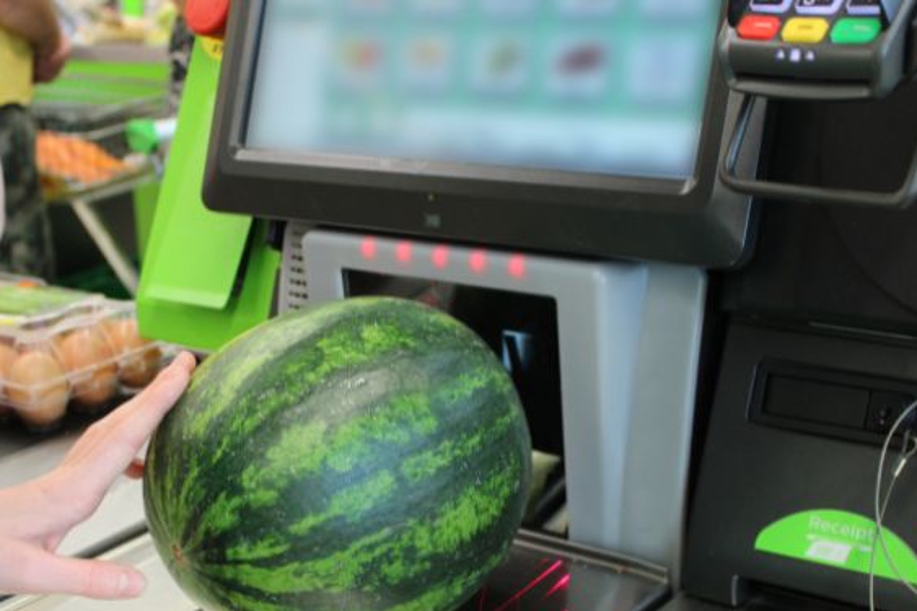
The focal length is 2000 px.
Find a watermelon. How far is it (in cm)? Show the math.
Location: (339, 474)
Edges: (160, 556), (515, 396)
Size in the image = sqrt((515 - 160)^2 + (556 - 396)^2) = 389 px
Physical size: about 21.5 cm
Distance from the camera = focal length * physical size / size in the image = 2000 * 21.5 / 389 = 110.5 cm
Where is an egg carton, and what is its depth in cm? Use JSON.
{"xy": [15, 352], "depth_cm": 149.8}
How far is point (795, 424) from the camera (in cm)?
117.1
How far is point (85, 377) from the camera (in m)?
1.51
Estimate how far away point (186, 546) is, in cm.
111.1
